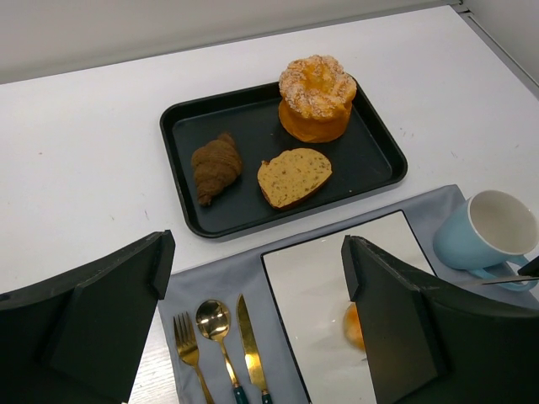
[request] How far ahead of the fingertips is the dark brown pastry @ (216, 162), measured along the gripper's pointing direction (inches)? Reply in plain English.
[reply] 9.9 inches more.
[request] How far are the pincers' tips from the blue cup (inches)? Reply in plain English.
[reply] Approximately 15.6 inches.
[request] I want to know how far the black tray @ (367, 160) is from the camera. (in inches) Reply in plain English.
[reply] Estimated at 20.7 inches.
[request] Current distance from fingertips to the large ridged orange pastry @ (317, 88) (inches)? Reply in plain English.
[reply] It's 16.4 inches.
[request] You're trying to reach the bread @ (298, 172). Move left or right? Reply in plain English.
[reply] Going by the photo, right.
